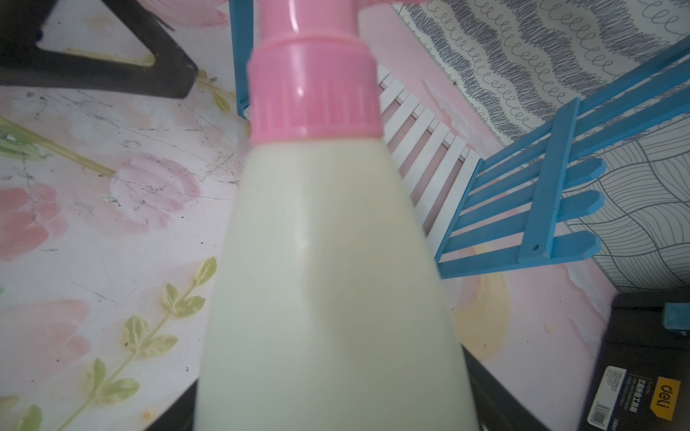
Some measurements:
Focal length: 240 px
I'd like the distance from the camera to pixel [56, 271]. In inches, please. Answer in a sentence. It's roughly 7.6 in from the lens.
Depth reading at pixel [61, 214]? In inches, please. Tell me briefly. Approximately 8.0 in.
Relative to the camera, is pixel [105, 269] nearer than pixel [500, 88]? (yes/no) Yes
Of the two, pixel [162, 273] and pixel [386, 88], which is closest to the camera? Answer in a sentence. Pixel [162, 273] is closer.
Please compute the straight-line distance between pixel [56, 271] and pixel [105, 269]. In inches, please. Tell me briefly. Best guess: 1.2 in.
